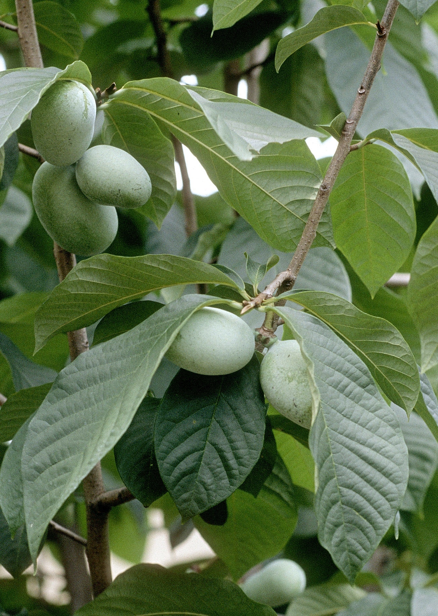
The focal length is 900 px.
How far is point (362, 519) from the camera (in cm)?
72.2
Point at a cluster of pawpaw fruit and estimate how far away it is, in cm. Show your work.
Pixel: (80, 172)
Edge pixels: (58, 81), (100, 251)
Apparent size = sqrt((100 - 58)^2 + (251 - 81)^2) = 175 px
Physical size: about 15.8 cm
Distance from the camera = focal length * physical size / apparent size = 900 * 15.8 / 175 = 81.3 cm
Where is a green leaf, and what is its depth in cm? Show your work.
Pixel: (350, 446)
Edge pixels: (319, 320), (367, 560)
Apparent size = sqrt((367 - 319)^2 + (560 - 320)^2) = 245 px
Physical size: about 20.0 cm
Distance from the camera = focal length * physical size / apparent size = 900 * 20.0 / 245 = 73.5 cm
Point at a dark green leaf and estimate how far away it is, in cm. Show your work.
Pixel: (115, 288)
Edge pixels: (37, 313), (215, 267)
Apparent size = sqrt((215 - 37)^2 + (313 - 267)^2) = 184 px
Physical size: about 16.4 cm
Distance from the camera = focal length * physical size / apparent size = 900 * 16.4 / 184 = 80.2 cm
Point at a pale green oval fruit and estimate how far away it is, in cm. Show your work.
Pixel: (71, 212)
Edge pixels: (37, 171), (105, 249)
Apparent size = sqrt((105 - 37)^2 + (249 - 171)^2) = 103 px
Physical size: about 9.7 cm
Distance from the camera = focal length * physical size / apparent size = 900 * 9.7 / 103 = 84.8 cm
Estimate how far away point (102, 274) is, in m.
0.802
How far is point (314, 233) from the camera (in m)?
0.836
